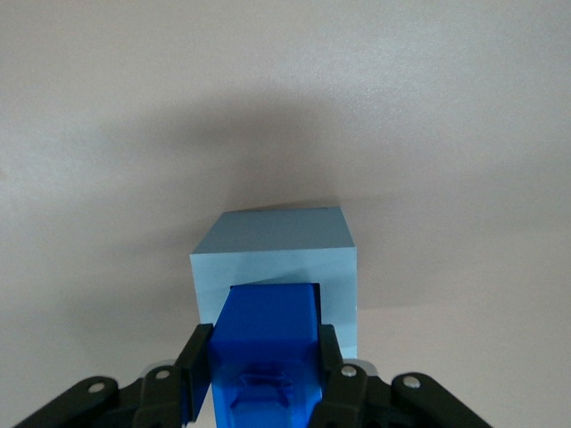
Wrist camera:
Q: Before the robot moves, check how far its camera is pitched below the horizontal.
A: 73 deg
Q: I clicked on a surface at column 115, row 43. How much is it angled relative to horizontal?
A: 0 deg
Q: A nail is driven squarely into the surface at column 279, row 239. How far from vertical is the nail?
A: 89 deg
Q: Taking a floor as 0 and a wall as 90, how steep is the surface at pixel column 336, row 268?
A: 2 deg
